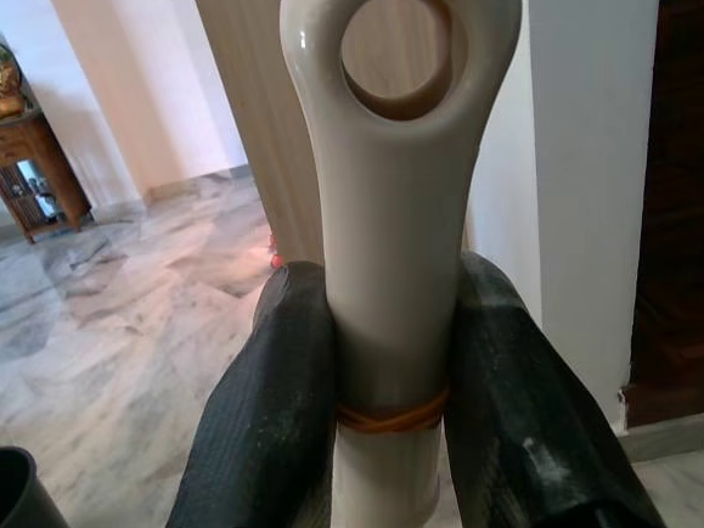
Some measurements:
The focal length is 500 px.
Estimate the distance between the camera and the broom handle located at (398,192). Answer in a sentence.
I'd estimate 2.5 in.
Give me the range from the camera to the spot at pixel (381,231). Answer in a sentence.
I'd say 2.6 in.
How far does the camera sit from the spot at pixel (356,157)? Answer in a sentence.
The spot at pixel (356,157) sits about 2.4 in away.
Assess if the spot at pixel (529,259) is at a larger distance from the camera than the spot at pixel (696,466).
no
